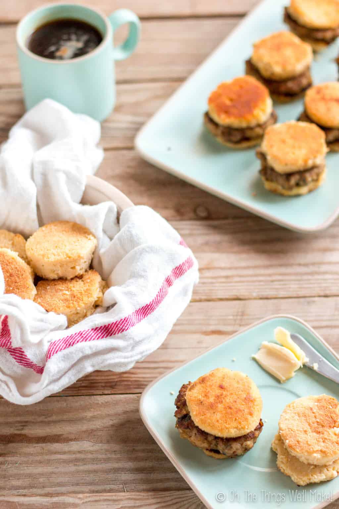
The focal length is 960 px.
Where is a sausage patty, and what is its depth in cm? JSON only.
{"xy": [208, 437], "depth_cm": 69.9}
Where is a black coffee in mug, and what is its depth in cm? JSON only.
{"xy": [64, 39], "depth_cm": 89.7}
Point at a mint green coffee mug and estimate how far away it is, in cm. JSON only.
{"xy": [77, 72], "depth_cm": 87.3}
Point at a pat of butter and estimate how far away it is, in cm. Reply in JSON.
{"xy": [277, 361], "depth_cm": 75.7}
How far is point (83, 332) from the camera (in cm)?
71.2
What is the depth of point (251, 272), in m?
0.84
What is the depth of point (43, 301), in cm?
74.0
